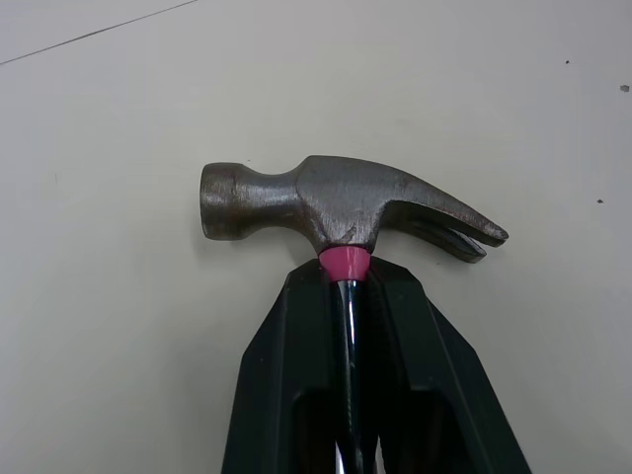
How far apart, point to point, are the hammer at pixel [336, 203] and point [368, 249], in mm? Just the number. 14
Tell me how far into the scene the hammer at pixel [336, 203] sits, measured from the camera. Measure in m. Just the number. 0.096
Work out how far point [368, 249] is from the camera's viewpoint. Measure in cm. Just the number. 9.3
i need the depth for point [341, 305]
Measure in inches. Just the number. 3.3
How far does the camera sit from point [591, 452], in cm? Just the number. 8.5
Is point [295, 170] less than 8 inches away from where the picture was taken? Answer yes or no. Yes.
